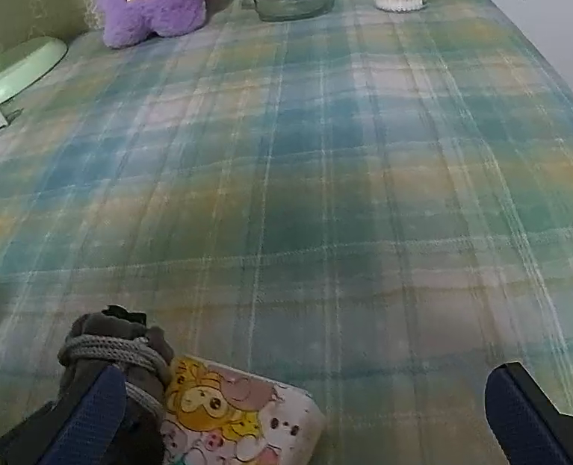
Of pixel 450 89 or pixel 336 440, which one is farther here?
pixel 450 89

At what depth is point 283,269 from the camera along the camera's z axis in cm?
20.2

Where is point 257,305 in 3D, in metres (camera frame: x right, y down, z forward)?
(-0.012, 0.030, 0.191)

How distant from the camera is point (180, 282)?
207mm

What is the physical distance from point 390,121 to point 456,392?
0.564 feet

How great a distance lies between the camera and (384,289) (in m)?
0.185

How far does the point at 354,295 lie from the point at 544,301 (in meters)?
0.080

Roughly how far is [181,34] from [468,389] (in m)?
0.433

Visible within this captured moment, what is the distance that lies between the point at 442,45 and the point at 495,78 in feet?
0.219

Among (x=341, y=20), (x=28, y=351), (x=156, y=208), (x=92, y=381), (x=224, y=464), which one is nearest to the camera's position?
(x=92, y=381)

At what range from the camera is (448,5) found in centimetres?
39.8

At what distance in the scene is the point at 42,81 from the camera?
449mm

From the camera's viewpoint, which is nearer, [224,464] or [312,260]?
[224,464]

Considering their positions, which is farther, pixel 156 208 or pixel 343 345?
pixel 156 208

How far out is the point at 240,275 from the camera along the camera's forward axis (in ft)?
0.669

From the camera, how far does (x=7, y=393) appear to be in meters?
0.177

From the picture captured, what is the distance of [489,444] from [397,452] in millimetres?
32

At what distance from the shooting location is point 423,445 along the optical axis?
0.138 meters

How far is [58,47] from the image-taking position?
49.8 cm

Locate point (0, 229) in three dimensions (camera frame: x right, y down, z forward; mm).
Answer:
(-192, -3, 266)

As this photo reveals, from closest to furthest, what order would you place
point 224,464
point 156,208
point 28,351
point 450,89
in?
point 224,464, point 28,351, point 156,208, point 450,89

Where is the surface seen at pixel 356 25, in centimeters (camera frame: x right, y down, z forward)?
(6.2, -18.8, 38.3)

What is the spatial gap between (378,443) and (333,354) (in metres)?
0.039
